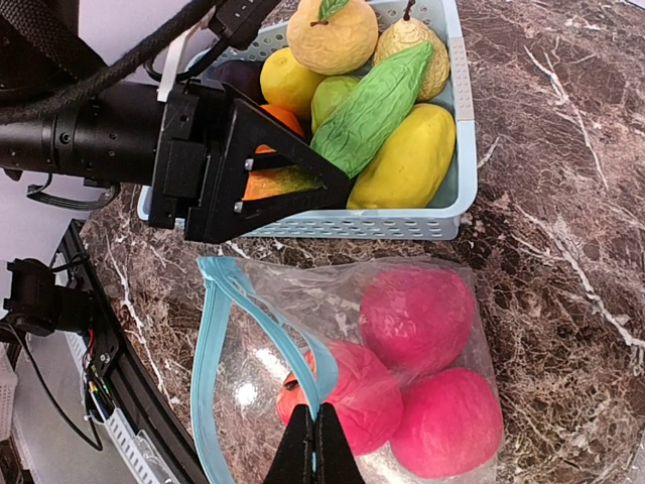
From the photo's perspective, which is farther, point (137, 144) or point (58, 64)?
point (137, 144)

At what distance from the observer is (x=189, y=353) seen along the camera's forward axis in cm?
33.7

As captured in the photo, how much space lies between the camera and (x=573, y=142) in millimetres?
231

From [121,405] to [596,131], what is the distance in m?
0.596

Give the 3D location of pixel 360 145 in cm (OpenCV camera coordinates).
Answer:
(3.1, -6.4, 22.1)

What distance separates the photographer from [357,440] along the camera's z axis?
0.515 ft

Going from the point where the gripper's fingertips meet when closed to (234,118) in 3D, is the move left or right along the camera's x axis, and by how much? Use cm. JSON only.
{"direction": "left", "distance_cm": 3.3}

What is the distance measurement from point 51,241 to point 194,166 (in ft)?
1.955

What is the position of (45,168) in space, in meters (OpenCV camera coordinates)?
(-0.142, -0.039, 0.142)

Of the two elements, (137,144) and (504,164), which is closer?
(137,144)

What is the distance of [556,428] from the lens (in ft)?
0.605

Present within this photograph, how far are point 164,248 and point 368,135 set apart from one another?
0.290 m

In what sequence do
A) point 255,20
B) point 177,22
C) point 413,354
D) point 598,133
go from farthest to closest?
1. point 598,133
2. point 413,354
3. point 255,20
4. point 177,22

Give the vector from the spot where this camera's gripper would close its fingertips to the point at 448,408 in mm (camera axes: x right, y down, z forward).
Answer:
(73, 38, 69)

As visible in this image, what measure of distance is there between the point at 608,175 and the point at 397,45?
0.208 meters

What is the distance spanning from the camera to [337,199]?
18.9 cm

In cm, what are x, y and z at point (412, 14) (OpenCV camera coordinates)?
(8.9, -20.4, 25.4)

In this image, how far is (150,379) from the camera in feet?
1.153

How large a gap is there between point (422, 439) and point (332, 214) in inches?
5.66

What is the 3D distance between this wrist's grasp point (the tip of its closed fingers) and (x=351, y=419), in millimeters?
77

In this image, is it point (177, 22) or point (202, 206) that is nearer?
point (177, 22)

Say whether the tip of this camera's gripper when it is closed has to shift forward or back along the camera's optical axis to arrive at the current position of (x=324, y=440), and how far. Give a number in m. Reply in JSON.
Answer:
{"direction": "back", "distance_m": 0.022}

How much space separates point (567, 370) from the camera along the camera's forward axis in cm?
19.3

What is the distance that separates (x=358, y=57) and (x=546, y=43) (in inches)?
8.47

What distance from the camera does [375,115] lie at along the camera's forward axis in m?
0.218

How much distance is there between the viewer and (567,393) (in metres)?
0.188

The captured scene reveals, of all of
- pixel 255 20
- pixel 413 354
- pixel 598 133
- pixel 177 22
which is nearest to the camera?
pixel 177 22
